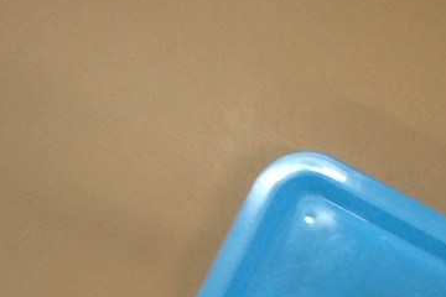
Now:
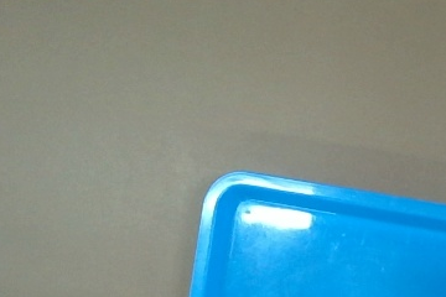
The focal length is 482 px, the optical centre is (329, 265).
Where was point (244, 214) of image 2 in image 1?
[304, 215]
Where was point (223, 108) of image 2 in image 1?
[324, 53]
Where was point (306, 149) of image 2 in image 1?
[423, 151]
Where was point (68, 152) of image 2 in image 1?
[81, 45]
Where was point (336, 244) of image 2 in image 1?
out of view
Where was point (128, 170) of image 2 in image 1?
[159, 98]
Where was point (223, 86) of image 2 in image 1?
[334, 21]
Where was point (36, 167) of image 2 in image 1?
[29, 52]
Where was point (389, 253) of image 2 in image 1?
out of view
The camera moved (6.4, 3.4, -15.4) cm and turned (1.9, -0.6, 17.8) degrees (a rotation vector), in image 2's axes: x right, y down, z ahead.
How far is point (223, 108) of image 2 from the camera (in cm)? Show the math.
Same point in image 1: (324, 53)
Lens distortion: small
Corrected for the turn = (324, 53) rotated by (-1.9, 0.6, -17.8) degrees = (268, 82)
Parallax in x = 268 - 223 = 45 px
Pixels from centre = 268 - 329 = -61 px
Depth = (focal length * move right - pixels from centre * move ahead) / parallax = (482 * 6.4 - (-61) * (-15.4)) / 45 = (3084.8 - 939.4) / 45 = 2145.4 / 45 = 47.7 cm
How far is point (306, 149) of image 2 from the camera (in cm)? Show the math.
Same point in image 1: (423, 151)
Lens distortion: small
Corrected for the turn = (423, 151) rotated by (-1.9, 0.6, -17.8) degrees = (391, 144)
Parallax in x = 391 - 306 = 85 px
Pixels from centre = 391 - 329 = 62 px
Depth = (focal length * move right - pixels from centre * move ahead) / parallax = (482 * 6.4 - 62 * (-15.4)) / 85 = (3084.8 - (-954.8)) / 85 = 4039.6 / 85 = 47.5 cm
